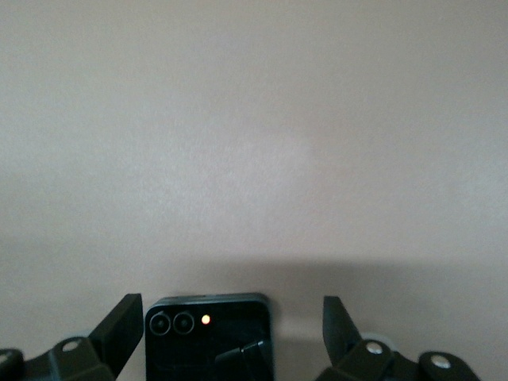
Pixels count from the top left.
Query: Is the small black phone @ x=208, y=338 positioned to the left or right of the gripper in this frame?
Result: Left
